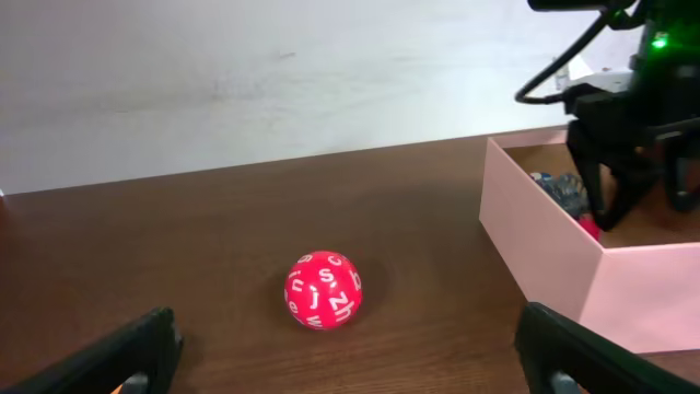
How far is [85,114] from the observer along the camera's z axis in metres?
0.563

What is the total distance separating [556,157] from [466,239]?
0.422 ft

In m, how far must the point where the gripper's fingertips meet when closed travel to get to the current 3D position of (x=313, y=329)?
0.226

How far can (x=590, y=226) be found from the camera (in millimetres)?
301

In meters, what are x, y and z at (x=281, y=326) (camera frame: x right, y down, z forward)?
(-0.061, 0.113, 0.311)

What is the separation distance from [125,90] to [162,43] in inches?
3.92

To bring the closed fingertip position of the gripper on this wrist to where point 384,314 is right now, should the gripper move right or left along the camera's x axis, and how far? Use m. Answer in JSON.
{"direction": "right", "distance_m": 0.030}

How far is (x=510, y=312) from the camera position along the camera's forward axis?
0.300m

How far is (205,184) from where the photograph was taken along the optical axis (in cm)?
57.4

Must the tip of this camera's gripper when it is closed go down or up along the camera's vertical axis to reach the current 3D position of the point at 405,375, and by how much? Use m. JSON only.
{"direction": "down", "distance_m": 0.097}

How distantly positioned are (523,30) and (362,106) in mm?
283

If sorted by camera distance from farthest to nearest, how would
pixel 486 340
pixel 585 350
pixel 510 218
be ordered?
pixel 510 218, pixel 486 340, pixel 585 350

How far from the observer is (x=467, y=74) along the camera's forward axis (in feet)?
1.936

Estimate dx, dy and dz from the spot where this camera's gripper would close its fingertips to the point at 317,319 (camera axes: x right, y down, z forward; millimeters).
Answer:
(-25, 59, 178)

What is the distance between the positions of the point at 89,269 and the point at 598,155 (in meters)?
0.520

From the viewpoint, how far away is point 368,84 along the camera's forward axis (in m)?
0.582

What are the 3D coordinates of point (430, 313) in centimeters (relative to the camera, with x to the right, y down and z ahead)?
(6.8, 10.0, 30.8)

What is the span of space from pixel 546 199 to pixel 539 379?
0.204 metres

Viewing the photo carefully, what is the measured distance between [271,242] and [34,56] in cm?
46.4

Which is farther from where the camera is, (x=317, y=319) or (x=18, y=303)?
(x=18, y=303)

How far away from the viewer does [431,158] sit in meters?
0.579

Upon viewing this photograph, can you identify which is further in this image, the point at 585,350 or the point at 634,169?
the point at 634,169

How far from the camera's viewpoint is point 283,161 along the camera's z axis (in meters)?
0.624

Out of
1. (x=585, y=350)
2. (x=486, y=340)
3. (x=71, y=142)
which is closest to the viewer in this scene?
(x=585, y=350)

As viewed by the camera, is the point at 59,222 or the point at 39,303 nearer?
the point at 39,303

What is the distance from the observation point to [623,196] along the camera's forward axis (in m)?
0.253

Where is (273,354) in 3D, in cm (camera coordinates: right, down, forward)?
(-6.3, 12.7, 28.7)
